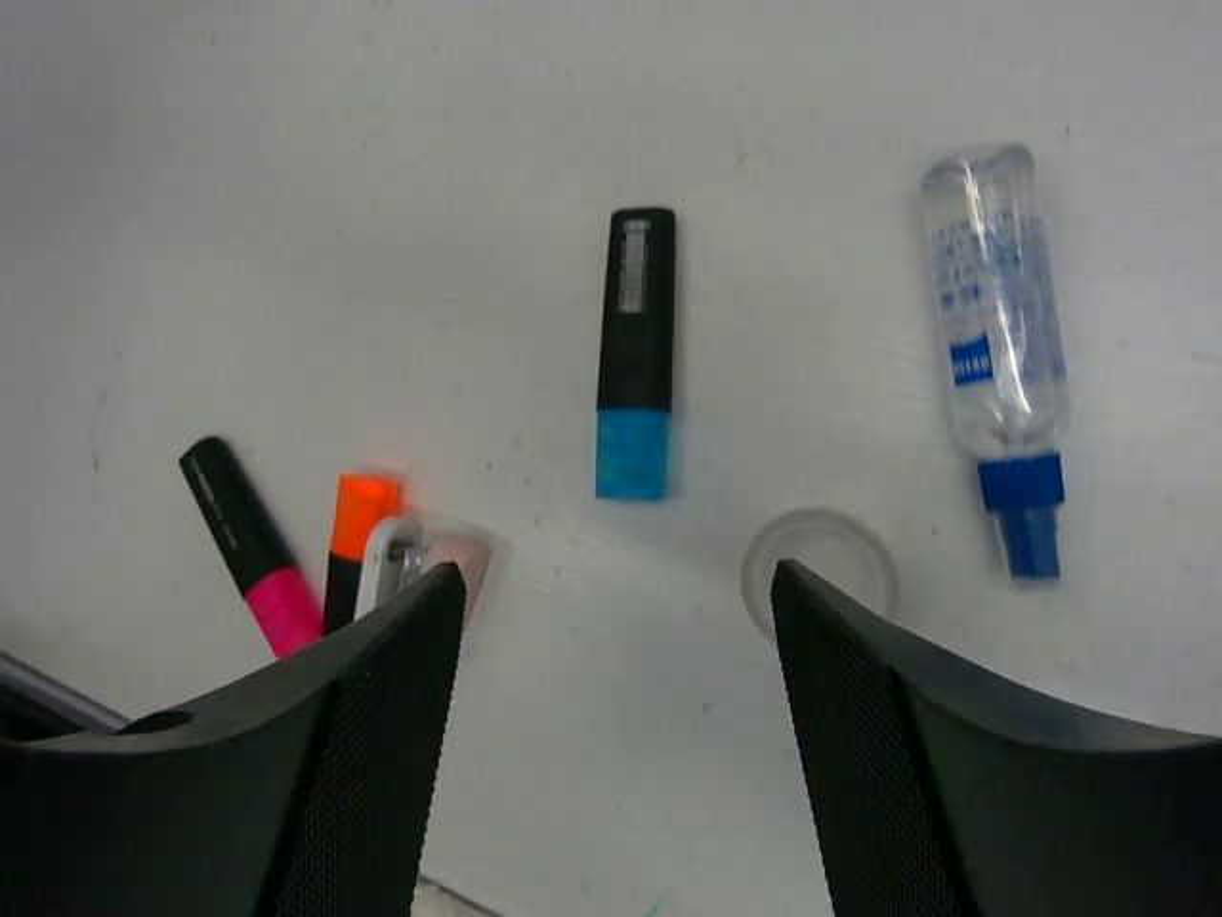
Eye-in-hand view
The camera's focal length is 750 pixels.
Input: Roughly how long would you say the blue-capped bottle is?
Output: About 12.8 cm
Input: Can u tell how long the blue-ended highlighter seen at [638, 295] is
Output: About 10.3 cm
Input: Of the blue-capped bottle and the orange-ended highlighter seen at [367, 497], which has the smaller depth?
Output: The blue-capped bottle
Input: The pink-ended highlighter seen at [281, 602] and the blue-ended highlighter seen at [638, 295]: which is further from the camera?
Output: The pink-ended highlighter
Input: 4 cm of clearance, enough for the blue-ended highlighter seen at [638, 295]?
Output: Yep
